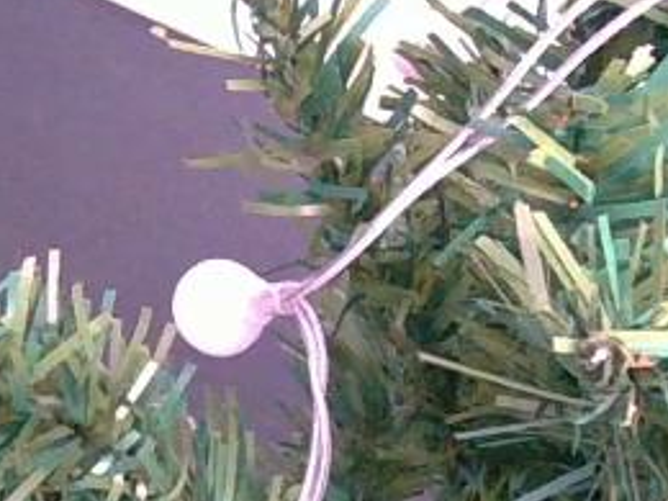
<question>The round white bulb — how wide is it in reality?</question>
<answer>0.018 metres</answer>
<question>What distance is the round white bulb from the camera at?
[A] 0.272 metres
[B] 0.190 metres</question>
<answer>B</answer>
